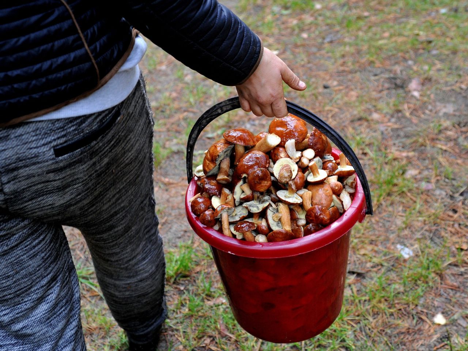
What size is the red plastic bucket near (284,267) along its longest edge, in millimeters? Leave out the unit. 417
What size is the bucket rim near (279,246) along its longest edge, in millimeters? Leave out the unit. 262
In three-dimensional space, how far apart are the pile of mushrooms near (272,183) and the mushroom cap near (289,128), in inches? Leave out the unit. 3.9
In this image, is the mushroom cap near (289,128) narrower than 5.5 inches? Yes
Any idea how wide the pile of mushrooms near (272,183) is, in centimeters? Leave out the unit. 27.3
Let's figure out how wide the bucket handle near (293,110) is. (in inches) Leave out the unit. 10.2
